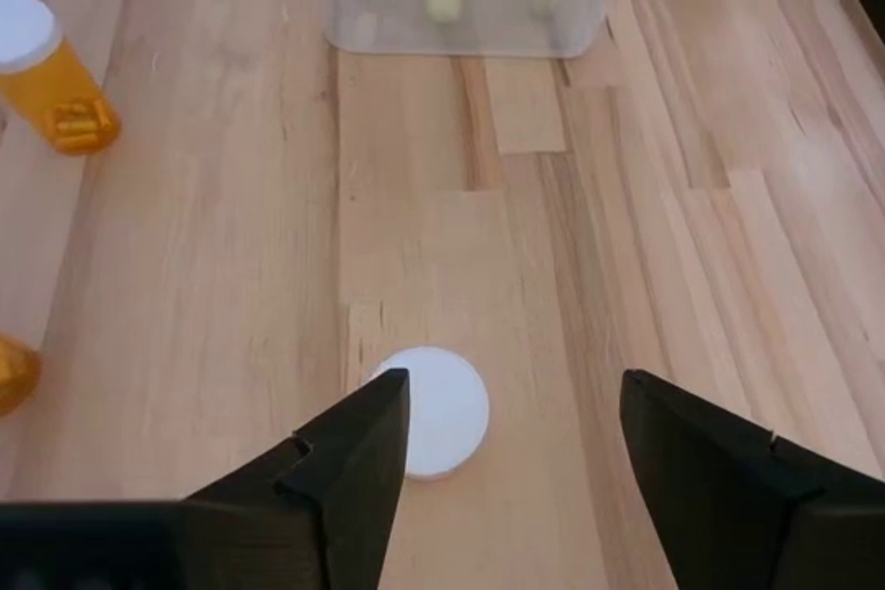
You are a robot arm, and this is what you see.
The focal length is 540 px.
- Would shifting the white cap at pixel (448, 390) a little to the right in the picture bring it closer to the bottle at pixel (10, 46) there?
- no
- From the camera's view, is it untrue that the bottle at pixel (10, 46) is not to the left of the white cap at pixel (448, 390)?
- yes
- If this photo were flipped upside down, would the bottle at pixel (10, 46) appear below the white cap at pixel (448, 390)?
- yes
